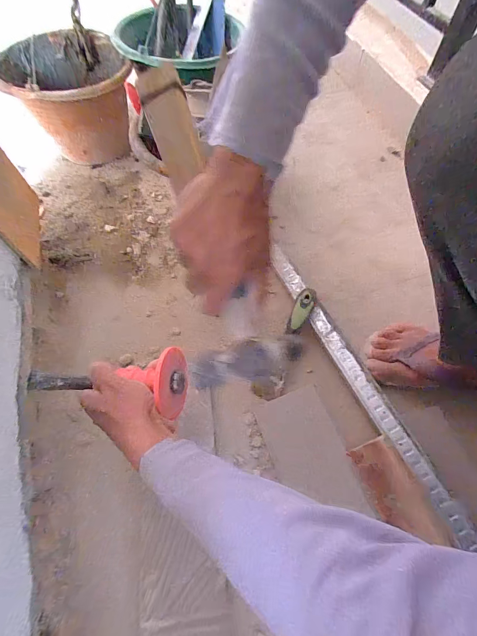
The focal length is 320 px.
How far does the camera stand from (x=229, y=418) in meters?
0.464

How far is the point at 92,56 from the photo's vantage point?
25.56 inches

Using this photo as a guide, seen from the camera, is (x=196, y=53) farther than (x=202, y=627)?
Yes

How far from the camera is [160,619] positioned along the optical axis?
365mm

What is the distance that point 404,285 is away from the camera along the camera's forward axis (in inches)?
22.12

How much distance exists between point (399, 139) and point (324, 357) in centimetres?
61.6

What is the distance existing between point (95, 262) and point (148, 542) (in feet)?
1.446

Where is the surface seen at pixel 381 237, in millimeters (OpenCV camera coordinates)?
(286, -159, 622)

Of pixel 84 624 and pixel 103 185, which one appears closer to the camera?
pixel 84 624

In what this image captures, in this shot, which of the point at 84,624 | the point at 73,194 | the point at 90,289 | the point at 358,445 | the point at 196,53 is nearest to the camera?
the point at 84,624

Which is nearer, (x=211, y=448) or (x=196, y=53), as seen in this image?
(x=211, y=448)

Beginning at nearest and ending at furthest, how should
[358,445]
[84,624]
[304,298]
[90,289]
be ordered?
[84,624], [358,445], [304,298], [90,289]

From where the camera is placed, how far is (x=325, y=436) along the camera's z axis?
0.450 metres

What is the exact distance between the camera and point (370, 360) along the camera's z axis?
1.592 feet

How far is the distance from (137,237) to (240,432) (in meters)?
0.404

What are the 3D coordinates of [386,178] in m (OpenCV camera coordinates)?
(0.330, -0.309, 0.692)

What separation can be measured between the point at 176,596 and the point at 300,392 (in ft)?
0.933

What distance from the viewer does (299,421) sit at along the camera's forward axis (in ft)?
1.522

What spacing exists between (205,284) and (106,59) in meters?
0.664

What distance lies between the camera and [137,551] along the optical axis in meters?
0.388

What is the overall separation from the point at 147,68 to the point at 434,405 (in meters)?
0.748

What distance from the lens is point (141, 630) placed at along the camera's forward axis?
0.359 m

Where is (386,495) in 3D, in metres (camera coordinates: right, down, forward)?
(0.185, 0.222, 0.397)
